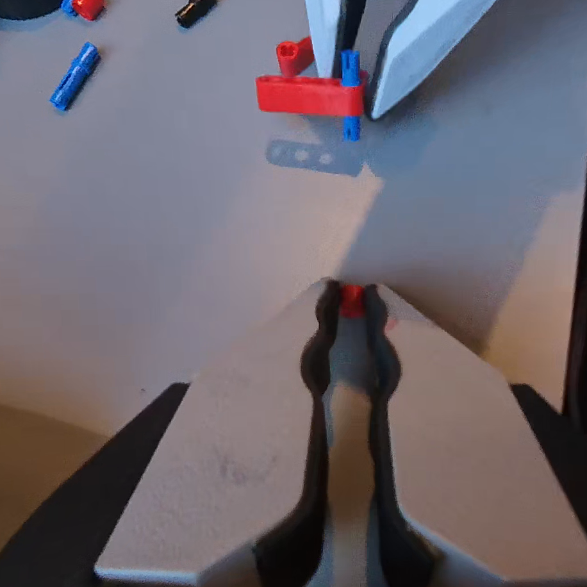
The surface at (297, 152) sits 17.3 cm from the camera.
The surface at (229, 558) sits 6.5 cm from the camera.
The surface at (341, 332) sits 15.2 cm from the camera.
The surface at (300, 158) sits 17.2 cm from the camera.
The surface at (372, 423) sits 13.7 cm from the camera.
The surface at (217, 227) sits 16.8 cm from the camera.
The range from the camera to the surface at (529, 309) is 14.6 cm.
